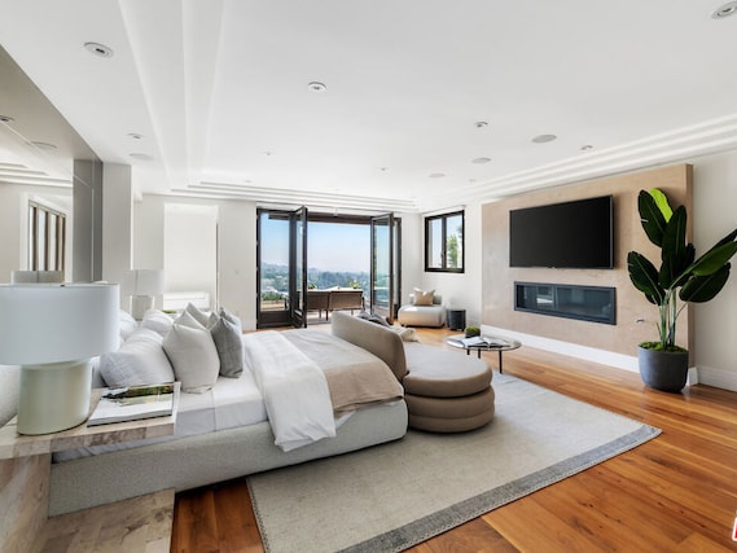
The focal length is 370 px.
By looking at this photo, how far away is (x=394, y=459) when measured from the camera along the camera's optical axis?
255 centimetres

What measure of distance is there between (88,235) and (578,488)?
4.54 m

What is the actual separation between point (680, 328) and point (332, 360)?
4.00 m

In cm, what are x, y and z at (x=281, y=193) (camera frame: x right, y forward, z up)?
(-162, 712, 156)

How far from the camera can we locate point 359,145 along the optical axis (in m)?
4.46

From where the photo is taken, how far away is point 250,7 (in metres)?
2.11

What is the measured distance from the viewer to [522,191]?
623cm

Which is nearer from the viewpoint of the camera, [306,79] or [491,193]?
[306,79]

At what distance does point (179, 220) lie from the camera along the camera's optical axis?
8.34 meters

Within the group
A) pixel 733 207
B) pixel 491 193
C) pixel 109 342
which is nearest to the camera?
pixel 109 342

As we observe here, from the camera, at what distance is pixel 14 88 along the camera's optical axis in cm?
231

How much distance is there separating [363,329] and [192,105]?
238 cm

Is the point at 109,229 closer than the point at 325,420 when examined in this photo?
No

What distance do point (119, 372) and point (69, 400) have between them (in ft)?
2.04

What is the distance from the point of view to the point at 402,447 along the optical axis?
2.71 metres

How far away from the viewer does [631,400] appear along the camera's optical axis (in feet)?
11.7

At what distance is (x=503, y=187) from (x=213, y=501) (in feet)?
19.3

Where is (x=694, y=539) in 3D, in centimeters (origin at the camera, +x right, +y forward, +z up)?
(160, 178, -129)

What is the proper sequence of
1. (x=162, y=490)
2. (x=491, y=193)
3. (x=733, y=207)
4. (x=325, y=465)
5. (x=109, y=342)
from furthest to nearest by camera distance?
(x=491, y=193)
(x=733, y=207)
(x=325, y=465)
(x=162, y=490)
(x=109, y=342)

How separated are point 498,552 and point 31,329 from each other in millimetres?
2129

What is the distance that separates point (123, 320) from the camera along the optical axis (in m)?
3.21

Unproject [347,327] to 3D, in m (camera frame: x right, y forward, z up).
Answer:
(-0.19, 3.61, -0.48)

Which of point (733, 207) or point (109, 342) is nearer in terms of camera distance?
point (109, 342)
